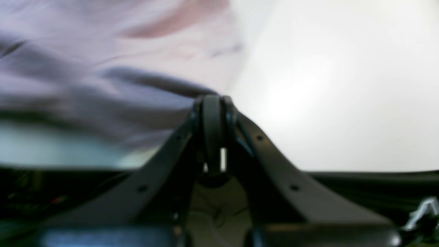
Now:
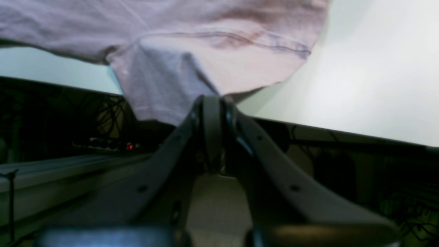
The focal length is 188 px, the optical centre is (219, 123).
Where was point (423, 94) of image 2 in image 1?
[295, 130]
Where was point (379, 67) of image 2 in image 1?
[259, 113]
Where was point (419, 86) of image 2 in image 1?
[291, 125]
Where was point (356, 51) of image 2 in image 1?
[240, 102]
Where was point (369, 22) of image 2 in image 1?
[248, 78]
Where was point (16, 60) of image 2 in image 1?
out of view
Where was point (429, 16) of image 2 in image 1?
[291, 71]
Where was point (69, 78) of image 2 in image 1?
out of view
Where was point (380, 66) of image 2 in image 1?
[260, 112]
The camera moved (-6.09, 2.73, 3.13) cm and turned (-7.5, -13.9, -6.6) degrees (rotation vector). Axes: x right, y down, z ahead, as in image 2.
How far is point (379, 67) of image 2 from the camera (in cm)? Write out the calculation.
Match in image 1: (259, 113)
Lens distortion: small
With the camera's turn undone = (259, 113) rotated by (7.5, 13.9, 6.6) degrees = (314, 94)
Disparity in x = 314 - 379 = -65 px
Pixels from centre = 314 - 219 = 95 px
Depth = (focal length * move right - pixels from centre * move ahead) / disparity = (188 * (-6.09) - 95 * 3.13) / (-65) = (-1144.92 - 297.35) / (-65) = -1442.27 / (-65) = 22.2 cm
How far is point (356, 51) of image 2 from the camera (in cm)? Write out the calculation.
Match in image 1: (240, 102)
Lens distortion: small
With the camera's turn undone = (240, 102) rotated by (7.5, 13.9, 6.6) degrees = (294, 80)
Disparity in x = 294 - 356 = -62 px
Pixels from centre = 294 - 219 = 75 px
Depth = (focal length * move right - pixels from centre * move ahead) / disparity = (188 * (-6.09) - 75 * 3.13) / (-62) = (-1144.92 - 234.75) / (-62) = -1379.67 / (-62) = 22.3 cm
